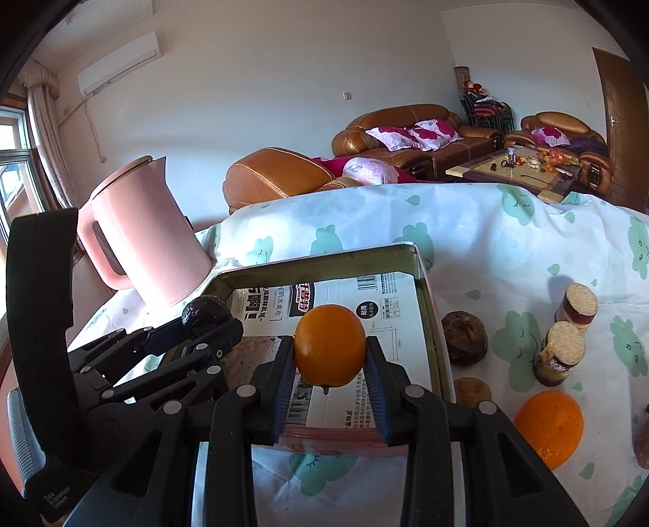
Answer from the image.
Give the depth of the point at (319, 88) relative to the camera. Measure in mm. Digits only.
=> 2039
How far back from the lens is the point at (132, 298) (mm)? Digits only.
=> 347
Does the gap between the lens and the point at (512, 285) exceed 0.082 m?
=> Yes.
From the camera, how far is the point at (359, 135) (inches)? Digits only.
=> 84.4
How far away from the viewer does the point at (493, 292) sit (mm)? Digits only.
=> 180
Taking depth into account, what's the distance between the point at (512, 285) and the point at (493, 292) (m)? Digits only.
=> 0.023
